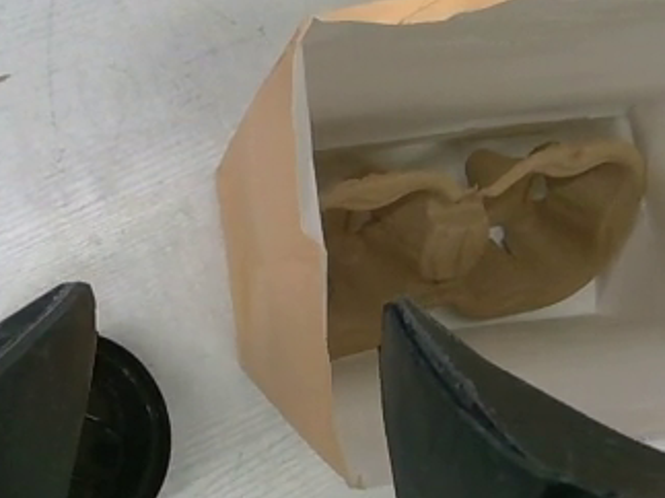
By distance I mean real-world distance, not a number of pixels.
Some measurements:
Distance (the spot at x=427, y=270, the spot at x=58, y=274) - 0.191 m
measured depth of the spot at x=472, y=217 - 0.386 m
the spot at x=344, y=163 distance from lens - 0.412 m
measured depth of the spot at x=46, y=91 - 0.423 m
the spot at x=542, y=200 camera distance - 0.449 m
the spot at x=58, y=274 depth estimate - 0.419 m
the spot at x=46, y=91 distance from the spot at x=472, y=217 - 0.233 m
